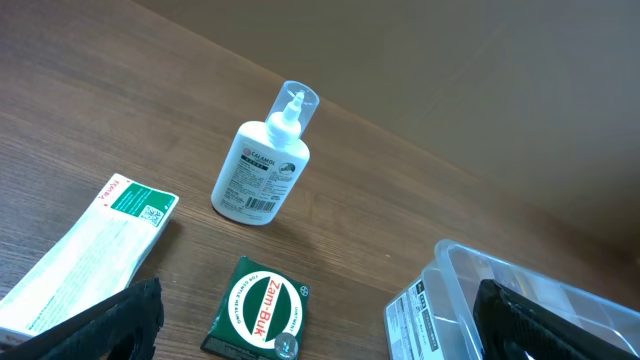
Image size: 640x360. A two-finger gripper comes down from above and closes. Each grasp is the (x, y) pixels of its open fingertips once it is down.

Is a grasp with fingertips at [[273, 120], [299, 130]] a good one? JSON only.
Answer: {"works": false, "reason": "too_narrow"}

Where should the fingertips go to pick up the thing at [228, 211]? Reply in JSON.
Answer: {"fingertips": [[258, 114], [313, 136]]}

